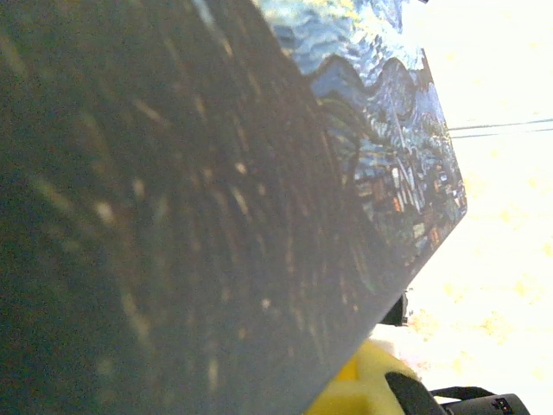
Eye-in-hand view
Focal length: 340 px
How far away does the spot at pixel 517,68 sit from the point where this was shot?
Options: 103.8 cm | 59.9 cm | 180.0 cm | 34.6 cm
59.9 cm

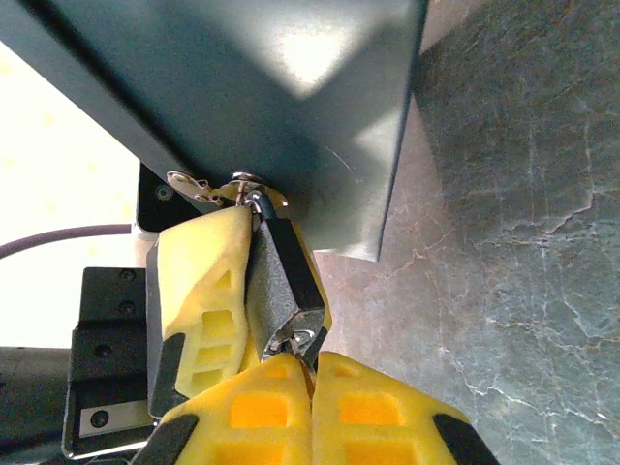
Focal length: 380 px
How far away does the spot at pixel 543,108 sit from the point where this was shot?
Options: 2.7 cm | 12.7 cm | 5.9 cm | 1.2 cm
12.7 cm

